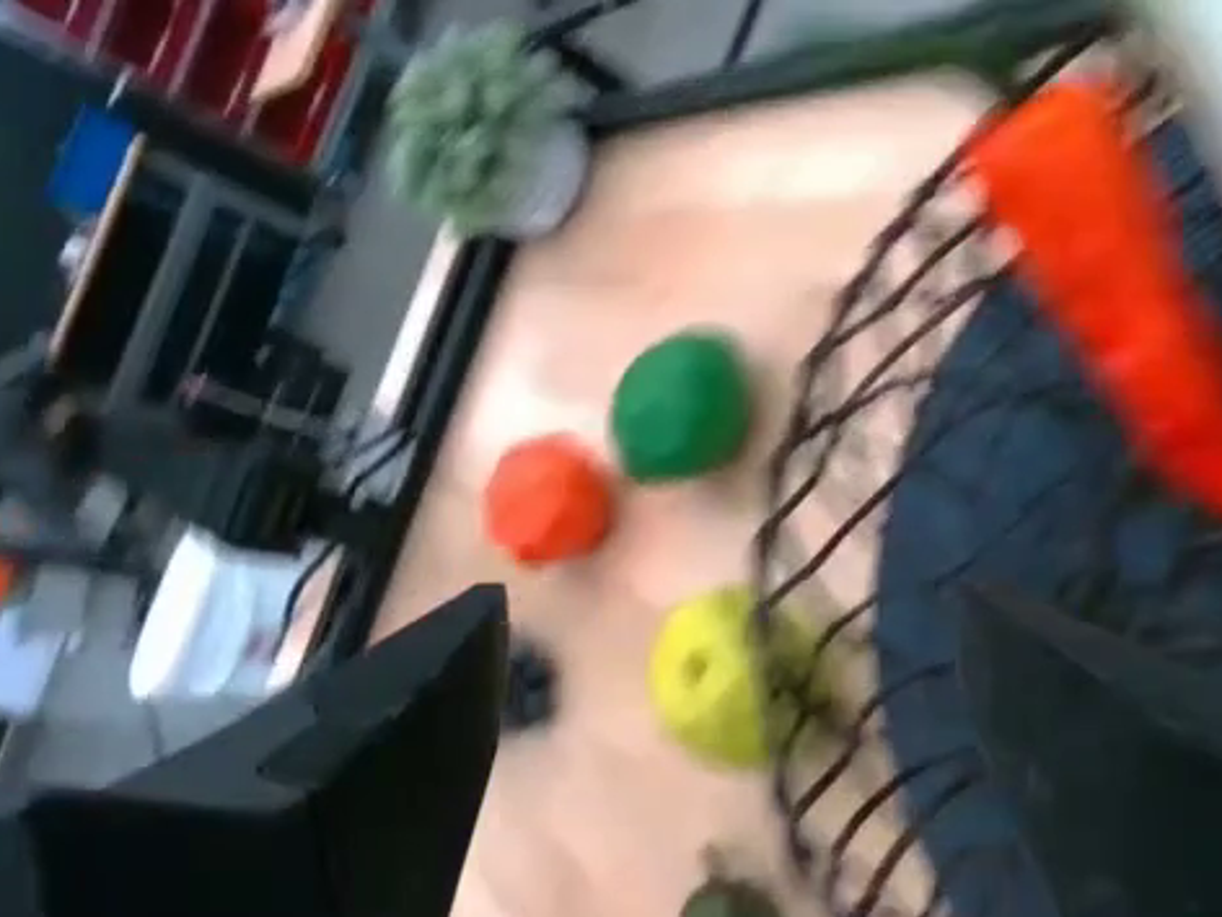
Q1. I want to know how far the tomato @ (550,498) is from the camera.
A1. 0.470 m

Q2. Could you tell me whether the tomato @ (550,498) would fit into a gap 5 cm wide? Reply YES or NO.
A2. NO

